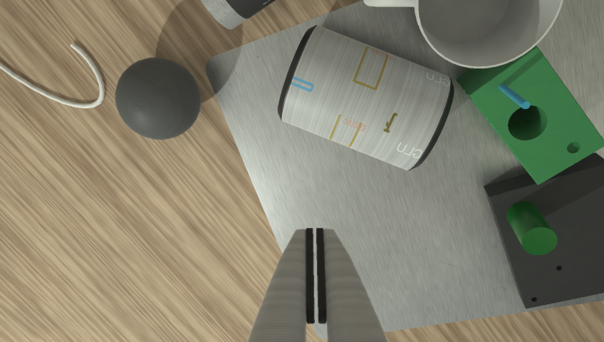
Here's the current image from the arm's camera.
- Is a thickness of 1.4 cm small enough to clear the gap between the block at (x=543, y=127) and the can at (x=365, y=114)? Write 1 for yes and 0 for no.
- 0
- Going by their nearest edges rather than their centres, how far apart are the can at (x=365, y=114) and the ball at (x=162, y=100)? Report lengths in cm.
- 7.0 cm
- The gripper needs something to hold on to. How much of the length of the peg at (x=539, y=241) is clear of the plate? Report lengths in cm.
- 4.1 cm
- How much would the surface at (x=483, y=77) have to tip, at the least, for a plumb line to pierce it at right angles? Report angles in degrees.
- 90°
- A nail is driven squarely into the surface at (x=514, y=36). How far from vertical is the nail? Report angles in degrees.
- 87°
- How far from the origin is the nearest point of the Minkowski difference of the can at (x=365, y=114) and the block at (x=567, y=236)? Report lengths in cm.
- 7.2 cm
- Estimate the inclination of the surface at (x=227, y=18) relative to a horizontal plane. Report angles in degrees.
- 51°
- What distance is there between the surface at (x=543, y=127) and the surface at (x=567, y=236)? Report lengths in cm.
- 11.5 cm
